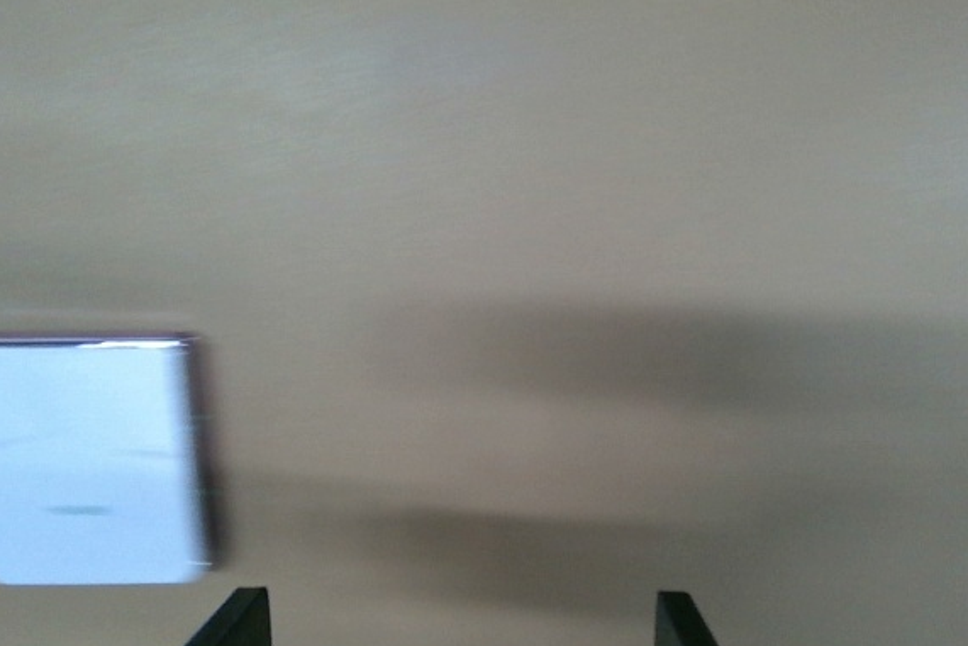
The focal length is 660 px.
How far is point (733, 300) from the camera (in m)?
0.21
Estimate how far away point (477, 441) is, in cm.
22.5
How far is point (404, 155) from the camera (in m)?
0.21
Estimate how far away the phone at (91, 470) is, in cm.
22.4
